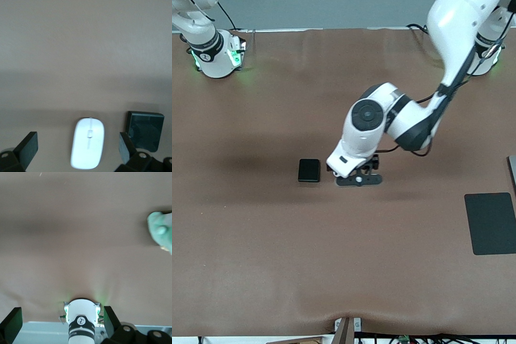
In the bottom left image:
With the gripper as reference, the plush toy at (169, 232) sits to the right.
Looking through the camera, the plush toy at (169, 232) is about 13.5 inches away.
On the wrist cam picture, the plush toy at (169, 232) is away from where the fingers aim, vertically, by 4.0 inches up.
